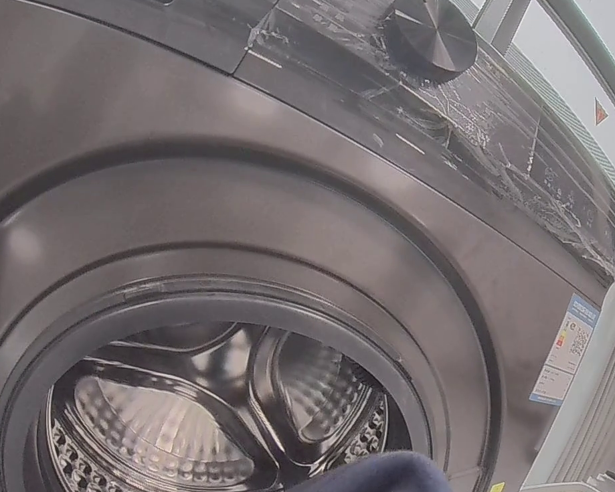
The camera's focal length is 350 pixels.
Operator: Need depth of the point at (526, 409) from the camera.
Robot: 0.246 metres
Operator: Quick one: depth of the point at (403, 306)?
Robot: 0.218 metres
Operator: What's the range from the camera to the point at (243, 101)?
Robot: 0.178 metres
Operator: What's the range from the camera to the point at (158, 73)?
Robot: 0.169 metres
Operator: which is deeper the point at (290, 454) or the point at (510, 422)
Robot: the point at (290, 454)
